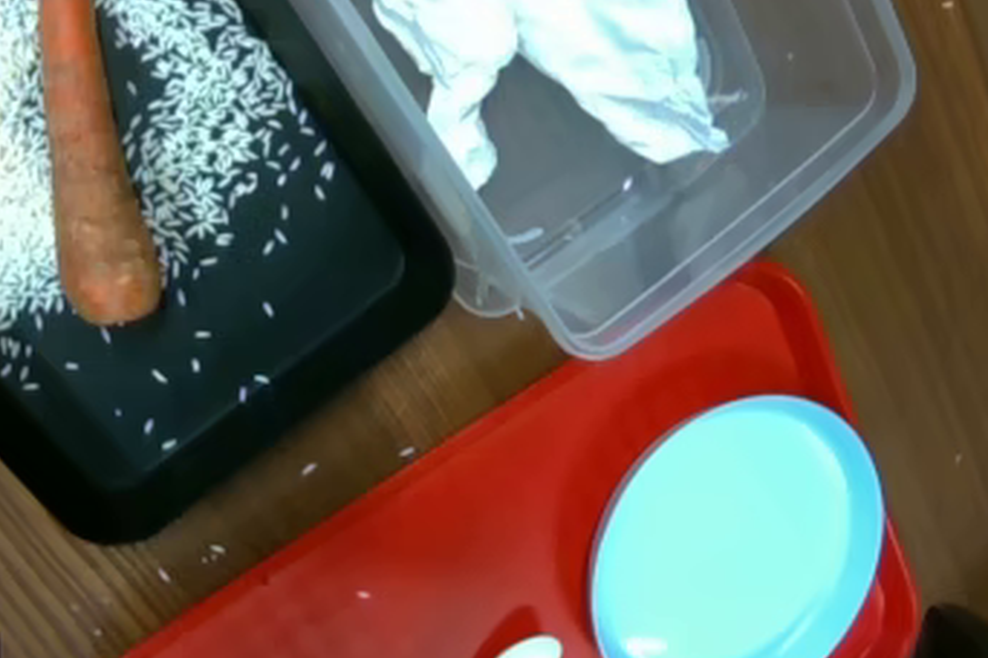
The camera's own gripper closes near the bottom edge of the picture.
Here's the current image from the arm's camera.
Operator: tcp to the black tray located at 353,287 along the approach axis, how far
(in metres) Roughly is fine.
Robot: The black tray located at 353,287: 0.31 metres.
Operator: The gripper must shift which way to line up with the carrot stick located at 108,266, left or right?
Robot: Left, that's it.
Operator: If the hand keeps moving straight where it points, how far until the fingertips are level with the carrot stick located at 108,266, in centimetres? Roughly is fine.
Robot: About 25 centimetres along the axis.
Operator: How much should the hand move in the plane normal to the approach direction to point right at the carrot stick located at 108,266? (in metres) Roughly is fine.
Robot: It's 0.13 metres to the left and 0.06 metres down in the gripper's frame.
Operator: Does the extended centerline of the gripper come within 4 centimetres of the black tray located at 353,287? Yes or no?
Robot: No.
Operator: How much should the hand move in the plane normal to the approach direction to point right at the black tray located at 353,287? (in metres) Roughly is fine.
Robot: The sideways and vertical offset from the gripper's axis to the black tray located at 353,287 is 0.05 metres to the left and 0.10 metres down.
